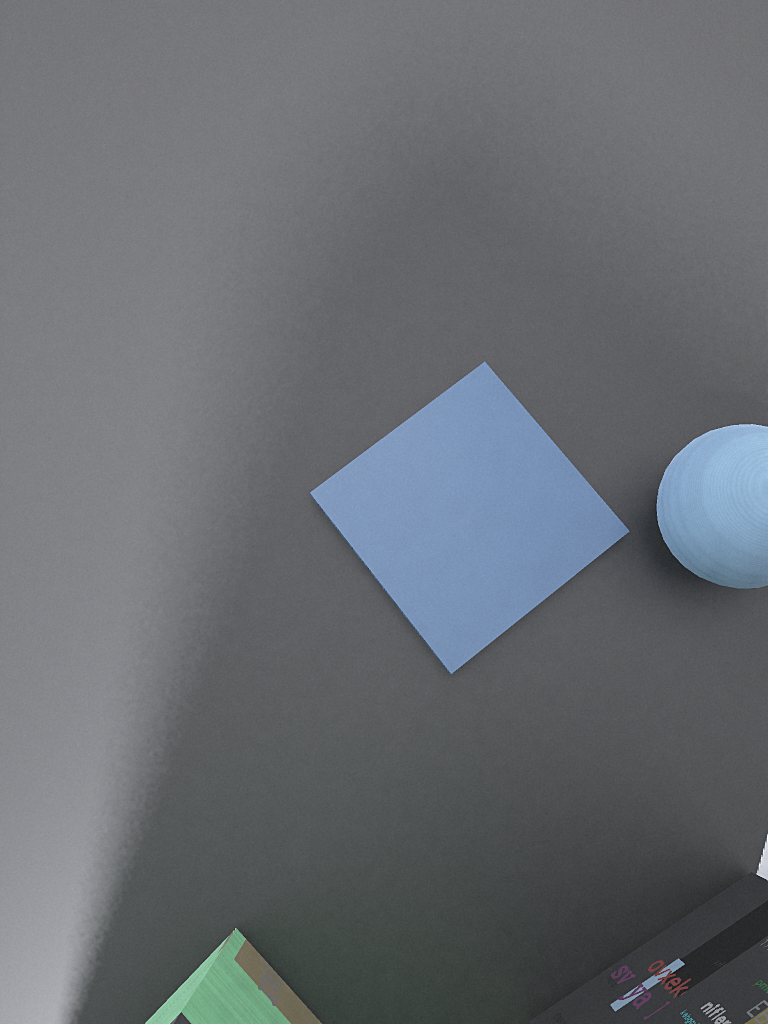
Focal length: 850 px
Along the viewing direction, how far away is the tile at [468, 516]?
Seen from the camera, the tile at [468, 516] lies at a depth of 0.202 m.
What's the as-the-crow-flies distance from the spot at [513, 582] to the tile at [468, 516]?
The straight-line distance between the spot at [513, 582] and the tile at [468, 516] is 0.019 m.
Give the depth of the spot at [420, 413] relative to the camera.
The camera's distance to the spot at [420, 413] comes out to 0.207 m.
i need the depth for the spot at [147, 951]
The spot at [147, 951] sits 0.187 m from the camera.
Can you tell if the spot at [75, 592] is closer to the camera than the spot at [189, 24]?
Yes
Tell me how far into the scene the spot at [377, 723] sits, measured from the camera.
In this image, the depth of the spot at [377, 723] is roughly 0.197 m.
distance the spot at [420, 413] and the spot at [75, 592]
Measured point to point, the spot at [420, 413] and the spot at [75, 592] are 0.093 m apart.
